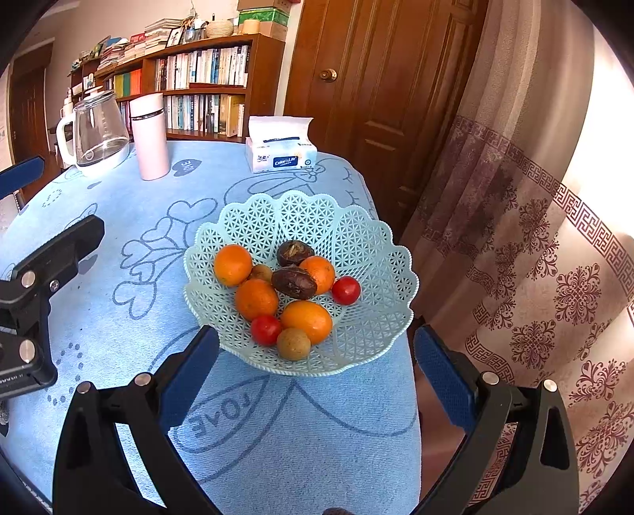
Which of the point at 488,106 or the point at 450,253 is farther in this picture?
the point at 450,253

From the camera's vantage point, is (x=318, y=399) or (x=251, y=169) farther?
(x=251, y=169)

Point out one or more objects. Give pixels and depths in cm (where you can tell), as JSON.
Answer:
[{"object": "curtain", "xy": [535, 238]}, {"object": "fruits", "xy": [285, 288], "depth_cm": 20.2}]

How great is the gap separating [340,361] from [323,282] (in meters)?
0.08

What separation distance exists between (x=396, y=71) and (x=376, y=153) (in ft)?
1.37

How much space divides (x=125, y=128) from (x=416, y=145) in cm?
110.8

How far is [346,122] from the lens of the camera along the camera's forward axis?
1.00 metres

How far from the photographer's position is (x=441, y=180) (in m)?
0.75

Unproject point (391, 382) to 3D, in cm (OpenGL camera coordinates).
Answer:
(6.9, -11.1, -19.2)

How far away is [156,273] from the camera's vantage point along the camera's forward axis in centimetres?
23.3

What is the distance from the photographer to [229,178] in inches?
15.38

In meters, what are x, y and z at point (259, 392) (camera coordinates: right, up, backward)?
(-0.044, -0.107, -0.171)

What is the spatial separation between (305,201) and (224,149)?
32.2 cm

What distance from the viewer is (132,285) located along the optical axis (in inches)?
8.45

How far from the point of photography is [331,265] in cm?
23.9

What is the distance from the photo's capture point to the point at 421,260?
0.85 m

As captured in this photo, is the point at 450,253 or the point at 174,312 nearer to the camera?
the point at 174,312

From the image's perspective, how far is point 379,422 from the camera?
16.3 cm
